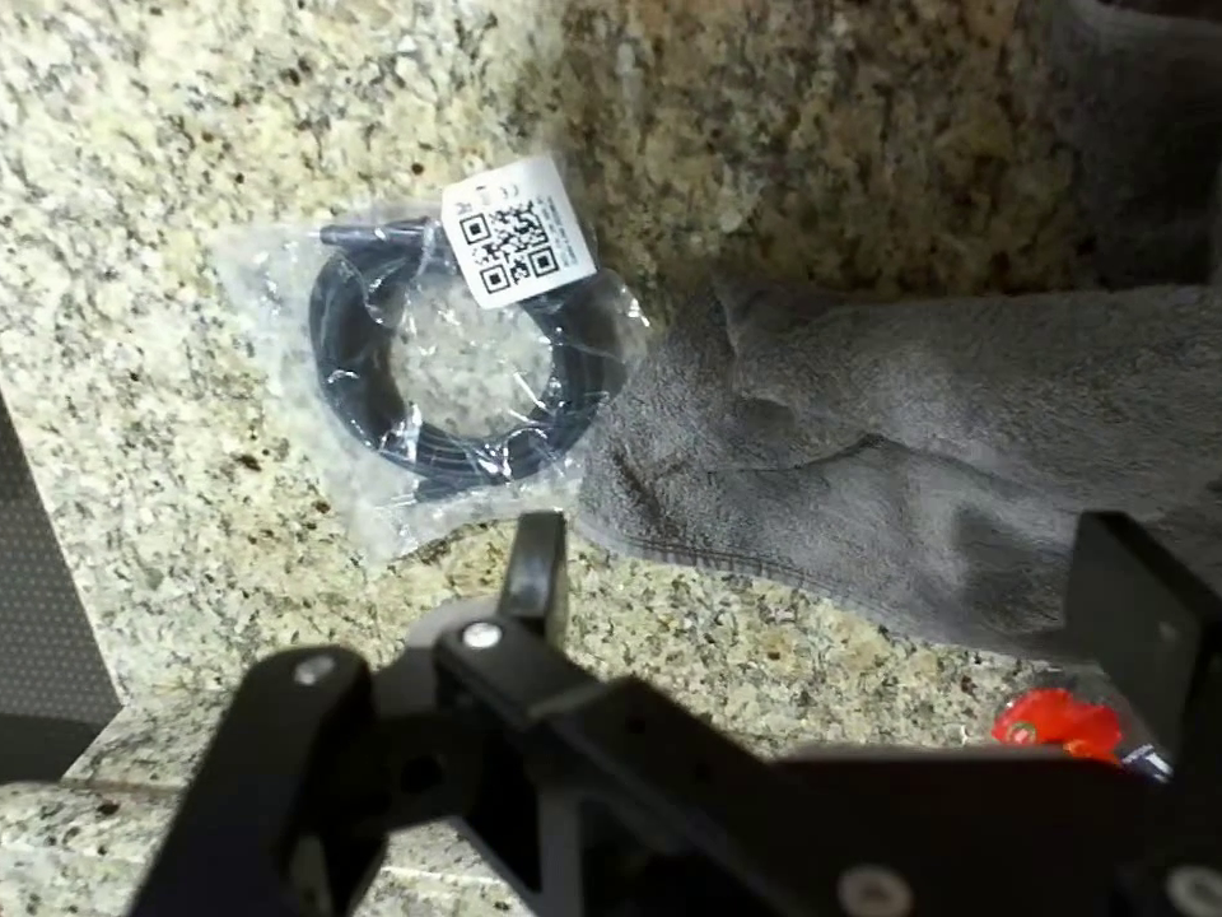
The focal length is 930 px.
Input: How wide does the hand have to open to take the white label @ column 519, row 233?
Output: approximately 5.1 cm
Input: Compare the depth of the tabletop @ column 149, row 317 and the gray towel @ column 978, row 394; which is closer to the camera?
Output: the gray towel
